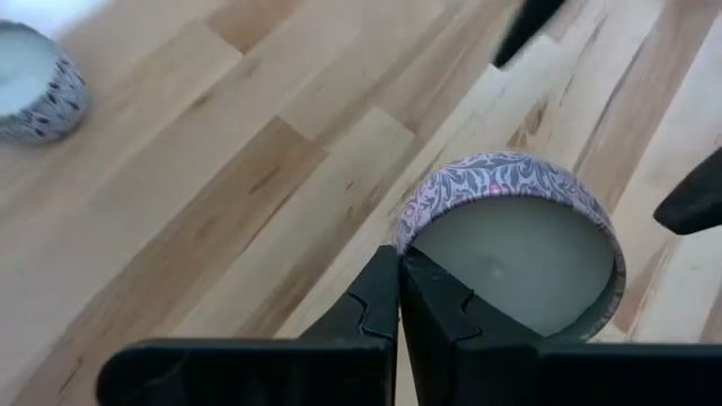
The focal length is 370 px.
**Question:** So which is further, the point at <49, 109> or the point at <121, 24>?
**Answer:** point at <121, 24>

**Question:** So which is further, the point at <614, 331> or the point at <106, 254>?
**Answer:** point at <614, 331>

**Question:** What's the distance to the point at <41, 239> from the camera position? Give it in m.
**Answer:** 0.197

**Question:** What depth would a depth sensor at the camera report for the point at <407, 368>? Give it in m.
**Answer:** 0.208

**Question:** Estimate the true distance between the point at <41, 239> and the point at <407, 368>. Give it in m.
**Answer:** 0.214

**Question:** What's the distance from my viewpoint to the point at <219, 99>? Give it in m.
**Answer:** 0.233

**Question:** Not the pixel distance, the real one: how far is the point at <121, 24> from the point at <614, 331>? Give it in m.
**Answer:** 0.376

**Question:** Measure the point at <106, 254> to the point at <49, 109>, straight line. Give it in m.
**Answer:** 0.081

